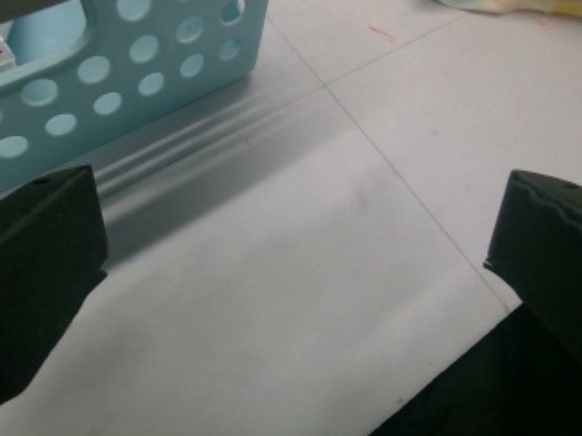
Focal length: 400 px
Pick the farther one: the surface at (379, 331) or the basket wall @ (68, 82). The surface at (379, 331)
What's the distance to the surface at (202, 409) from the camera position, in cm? 11.2 centimetres
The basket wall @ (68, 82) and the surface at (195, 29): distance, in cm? 3.9 centimetres
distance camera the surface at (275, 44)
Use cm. 16.5 centimetres
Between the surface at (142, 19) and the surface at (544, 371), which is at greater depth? The surface at (544, 371)
